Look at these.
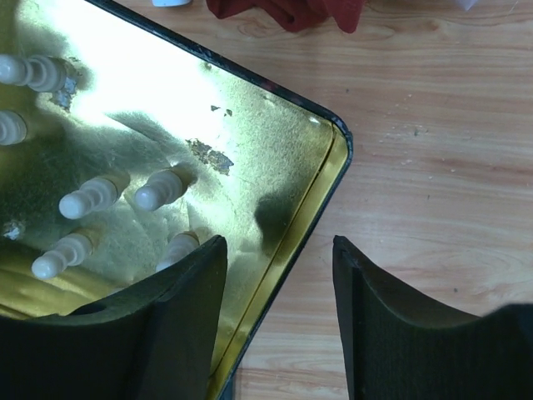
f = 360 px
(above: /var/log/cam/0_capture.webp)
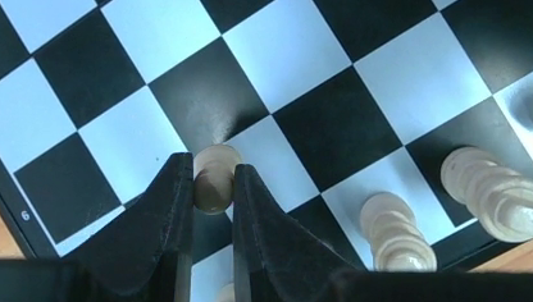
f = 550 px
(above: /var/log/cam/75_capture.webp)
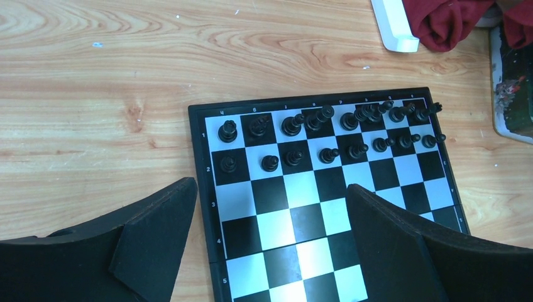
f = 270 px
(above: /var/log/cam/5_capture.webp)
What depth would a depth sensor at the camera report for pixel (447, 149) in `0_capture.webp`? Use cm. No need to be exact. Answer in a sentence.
Pixel (447, 149) in `0_capture.webp` sits 28cm from the camera.

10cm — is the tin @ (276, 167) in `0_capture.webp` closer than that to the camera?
Nope.

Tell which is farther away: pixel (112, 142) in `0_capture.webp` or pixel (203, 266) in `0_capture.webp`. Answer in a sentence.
Comparing pixel (203, 266) in `0_capture.webp` and pixel (112, 142) in `0_capture.webp`, the more distant object is pixel (112, 142) in `0_capture.webp`.

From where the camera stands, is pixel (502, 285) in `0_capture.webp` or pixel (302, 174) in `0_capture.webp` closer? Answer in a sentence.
Weighing pixel (502, 285) in `0_capture.webp` against pixel (302, 174) in `0_capture.webp` for camera distance, the nearer is pixel (302, 174) in `0_capture.webp`.

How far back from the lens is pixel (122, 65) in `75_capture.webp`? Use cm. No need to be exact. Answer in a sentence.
The estimated depth of pixel (122, 65) in `75_capture.webp` from the camera is 19cm.

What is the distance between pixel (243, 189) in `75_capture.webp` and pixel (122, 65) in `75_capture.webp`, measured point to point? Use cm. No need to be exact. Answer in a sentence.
The estimated distance from pixel (122, 65) in `75_capture.webp` to pixel (243, 189) in `75_capture.webp` is 9cm.

